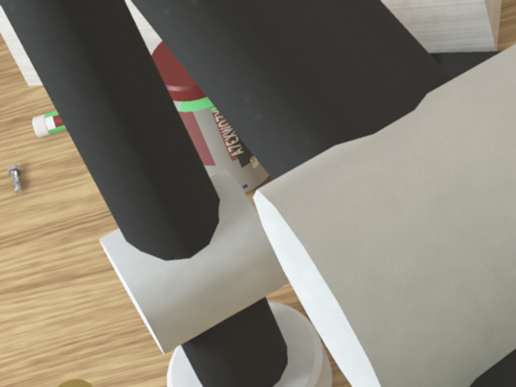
Query: Work out how far the bolt located at 14,176 is from the camera's viewpoint.
Result: 1.31 m
Query: From where the camera is, is the surface at 50,363 the more distant one compared to the surface at 437,368? True or false?
Result: true
Query: Need depth of the surface at 10,39 from the camera.
Result: 1.34 m
